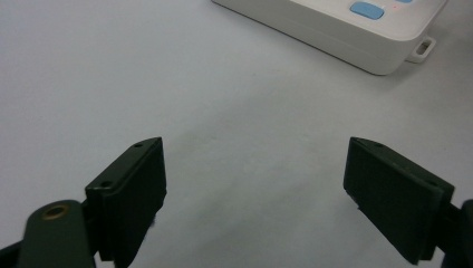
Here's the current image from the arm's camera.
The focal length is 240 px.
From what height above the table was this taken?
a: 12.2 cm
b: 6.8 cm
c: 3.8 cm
a
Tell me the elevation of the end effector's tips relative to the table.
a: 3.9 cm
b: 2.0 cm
b
